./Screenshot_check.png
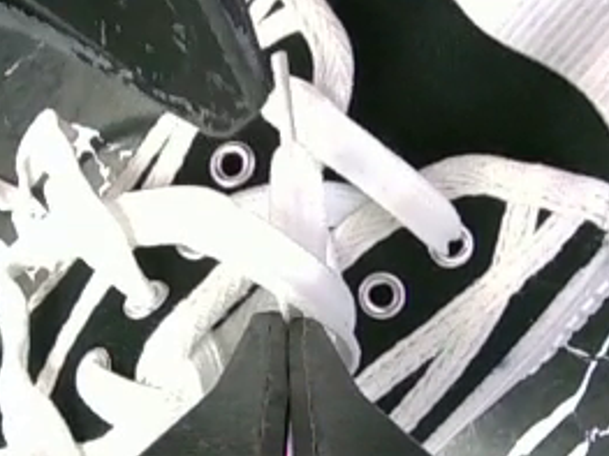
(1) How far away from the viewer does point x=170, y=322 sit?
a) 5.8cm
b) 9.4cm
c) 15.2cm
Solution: c
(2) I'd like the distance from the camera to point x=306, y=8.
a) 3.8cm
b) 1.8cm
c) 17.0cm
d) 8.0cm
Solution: c
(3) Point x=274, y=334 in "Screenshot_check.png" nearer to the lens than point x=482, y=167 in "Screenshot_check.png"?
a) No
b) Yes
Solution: b
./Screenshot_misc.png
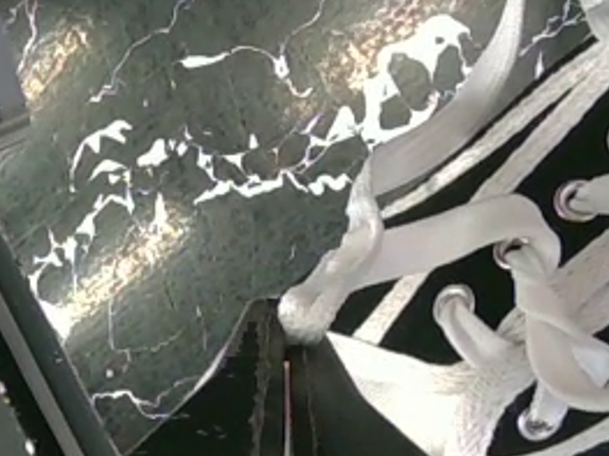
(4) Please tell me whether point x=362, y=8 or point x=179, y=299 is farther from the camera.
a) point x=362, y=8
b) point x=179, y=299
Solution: b
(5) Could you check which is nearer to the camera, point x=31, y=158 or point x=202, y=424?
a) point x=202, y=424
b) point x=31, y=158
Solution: a
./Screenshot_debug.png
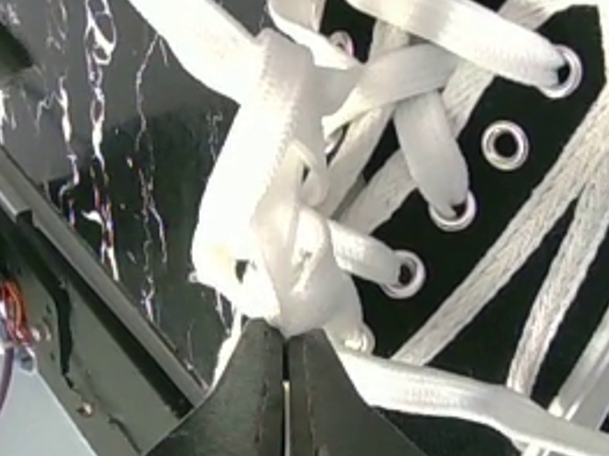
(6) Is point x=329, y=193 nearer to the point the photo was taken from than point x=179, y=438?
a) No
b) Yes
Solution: a
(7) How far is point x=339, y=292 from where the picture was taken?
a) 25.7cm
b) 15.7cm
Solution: b
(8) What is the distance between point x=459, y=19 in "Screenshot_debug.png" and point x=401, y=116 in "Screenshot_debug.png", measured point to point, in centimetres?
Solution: 2.1cm
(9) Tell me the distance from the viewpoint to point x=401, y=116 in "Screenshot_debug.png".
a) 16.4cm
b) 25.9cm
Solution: a
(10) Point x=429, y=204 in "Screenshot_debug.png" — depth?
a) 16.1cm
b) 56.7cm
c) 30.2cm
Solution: a
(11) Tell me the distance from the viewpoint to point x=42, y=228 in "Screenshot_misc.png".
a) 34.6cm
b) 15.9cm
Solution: a
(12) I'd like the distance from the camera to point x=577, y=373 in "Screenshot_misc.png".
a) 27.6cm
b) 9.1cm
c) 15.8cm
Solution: c
